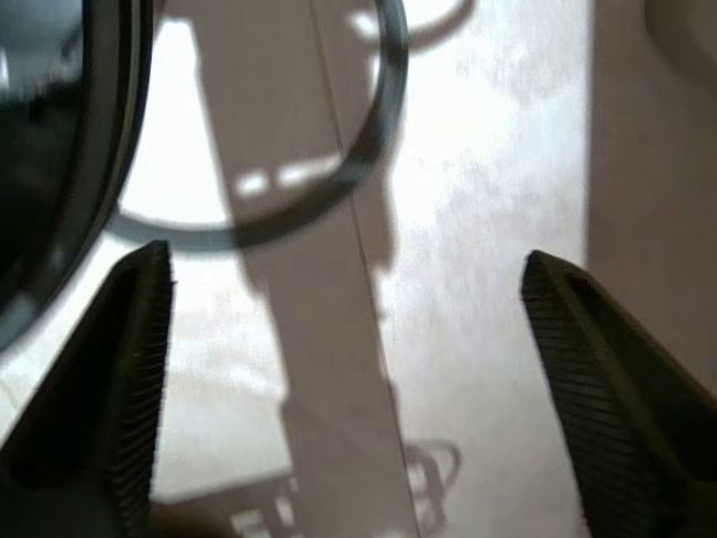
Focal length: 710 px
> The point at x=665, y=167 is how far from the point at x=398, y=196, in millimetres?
Approximately 206 millimetres.
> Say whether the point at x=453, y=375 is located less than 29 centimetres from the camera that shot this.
nope
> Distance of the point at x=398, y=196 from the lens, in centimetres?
51.4 centimetres from the camera.
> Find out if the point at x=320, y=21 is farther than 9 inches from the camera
yep
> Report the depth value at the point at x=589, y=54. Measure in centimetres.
Somewhere near 48.5 centimetres.
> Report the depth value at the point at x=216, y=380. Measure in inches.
The camera is 22.5 inches from the point at x=216, y=380.
